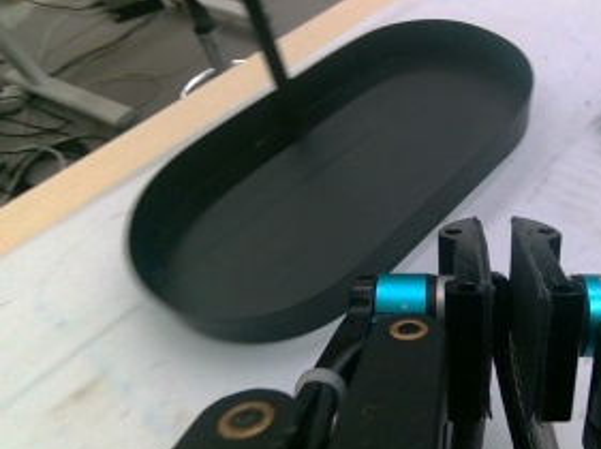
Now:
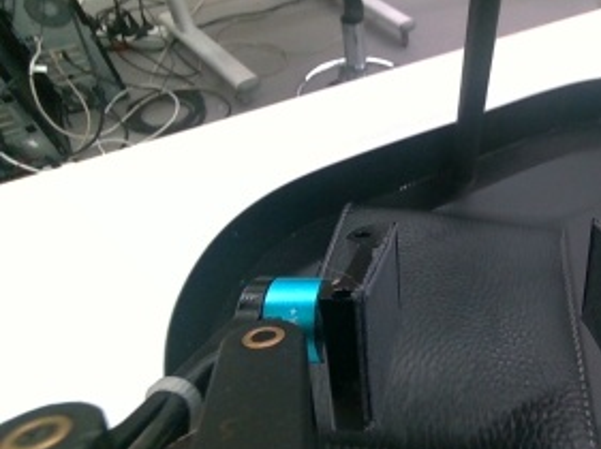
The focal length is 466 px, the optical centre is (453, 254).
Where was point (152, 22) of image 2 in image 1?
[2, 84]
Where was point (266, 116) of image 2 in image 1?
[147, 128]
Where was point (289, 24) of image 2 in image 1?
[146, 48]
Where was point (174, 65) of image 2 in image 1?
[41, 121]
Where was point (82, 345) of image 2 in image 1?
[77, 297]
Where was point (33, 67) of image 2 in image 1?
out of view
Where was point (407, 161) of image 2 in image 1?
[253, 125]
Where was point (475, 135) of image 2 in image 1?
[293, 95]
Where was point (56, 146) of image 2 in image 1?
out of view
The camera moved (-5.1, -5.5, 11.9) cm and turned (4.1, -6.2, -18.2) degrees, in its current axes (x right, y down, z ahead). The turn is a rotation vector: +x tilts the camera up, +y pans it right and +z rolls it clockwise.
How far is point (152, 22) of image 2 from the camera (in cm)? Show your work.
Match in image 1: (2, 84)
Lens distortion: small
Corrected for the turn = (2, 84) rotated by (-4.1, 6.2, 18.2) degrees = (161, 24)
Disparity in x = 161 - 152 = 9 px, too small to triangulate
Depth ≈ 149.2 cm
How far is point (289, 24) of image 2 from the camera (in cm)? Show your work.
Match in image 1: (146, 48)
Lens distortion: small
Corrected for the turn = (146, 48) rotated by (-4.1, 6.2, 18.2) degrees = (288, 26)
Disparity in y = 26 - 24 = 2 px, too small to triangulate
Depth ≈ 163.6 cm
